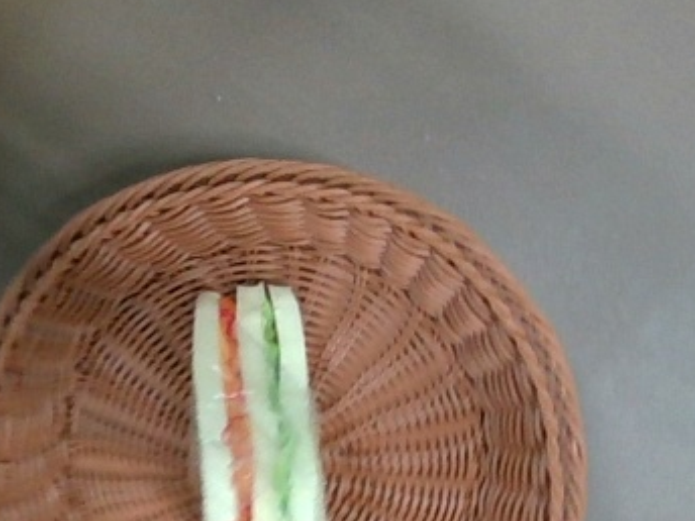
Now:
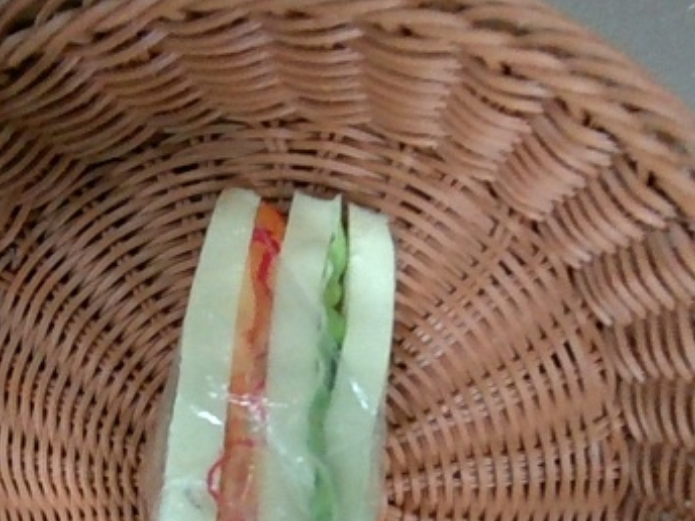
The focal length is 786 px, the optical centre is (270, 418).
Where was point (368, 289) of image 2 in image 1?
[287, 326]
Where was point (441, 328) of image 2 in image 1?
[340, 341]
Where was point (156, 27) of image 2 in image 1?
[145, 221]
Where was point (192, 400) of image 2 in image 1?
[206, 402]
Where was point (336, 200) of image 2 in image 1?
[260, 285]
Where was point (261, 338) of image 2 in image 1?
[234, 363]
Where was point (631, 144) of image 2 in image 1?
[394, 219]
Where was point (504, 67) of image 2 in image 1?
[322, 199]
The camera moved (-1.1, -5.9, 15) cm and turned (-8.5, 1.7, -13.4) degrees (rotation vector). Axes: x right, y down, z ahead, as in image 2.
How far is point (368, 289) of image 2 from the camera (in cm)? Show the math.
In image 1: (287, 326)
Lens distortion: small
Corrected for the turn = (287, 326) rotated by (8.5, -1.7, 13.4) degrees = (299, 210)
Parallax in y = 210 - 289 = -79 px
Pixels from centre = 210 - 418 = -208 px
Depth = (focal length × move down - pixels from centre × move ahead) / parallax = (786 × (-5.9) - (-208) × 15) / (-79) = (-4637.4 - (-3120)) / (-79) = -1517.4 / (-79) = 19.2 cm
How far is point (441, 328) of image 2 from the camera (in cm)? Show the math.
In image 1: (340, 341)
Lens distortion: small
Corrected for the turn = (340, 341) rotated by (8.5, -1.7, 13.4) degrees = (348, 238)
Parallax in x = 348 - 441 = -93 px
Pixels from centre = 348 - 270 = 78 px
Depth = (focal length × move right - pixels from centre × move ahead) / parallax = (786 × (-1.1) - 78 × 15) / (-93) = (-864.6 - 1170) / (-93) = -2034.6 / (-93) = 21.9 cm
